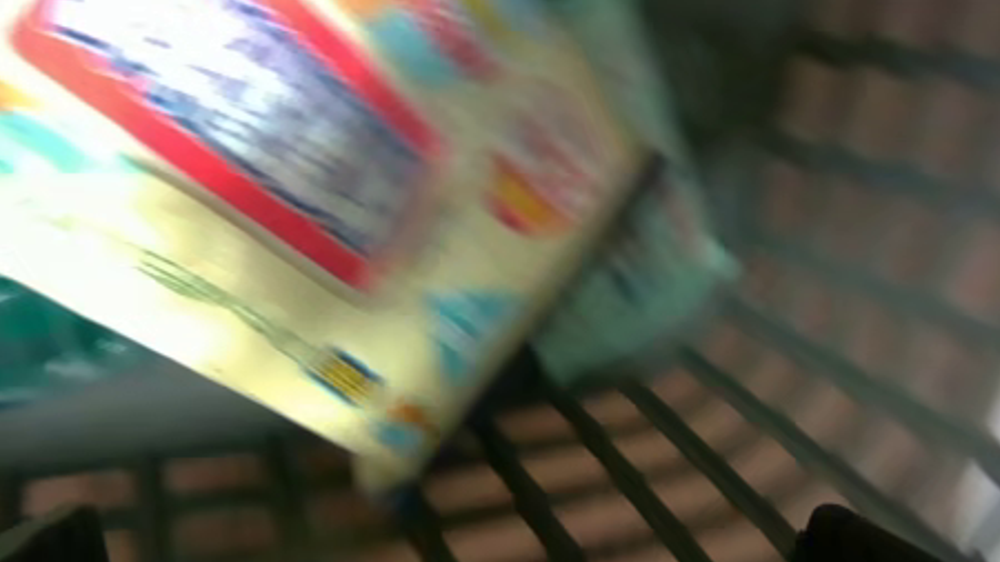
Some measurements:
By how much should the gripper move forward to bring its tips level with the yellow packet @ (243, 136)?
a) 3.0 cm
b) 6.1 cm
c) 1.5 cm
b) 6.1 cm
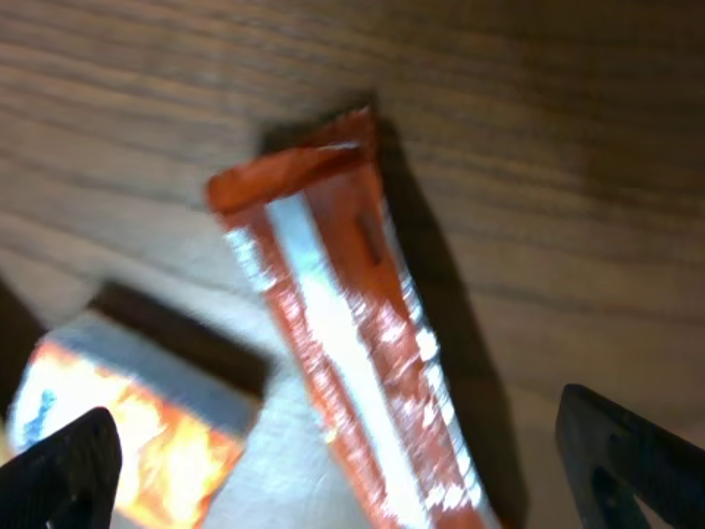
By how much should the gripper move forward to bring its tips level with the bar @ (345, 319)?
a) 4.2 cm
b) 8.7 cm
a) 4.2 cm
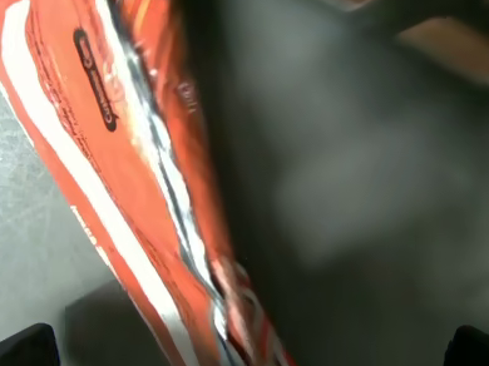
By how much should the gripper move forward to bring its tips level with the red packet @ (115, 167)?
0.9 cm
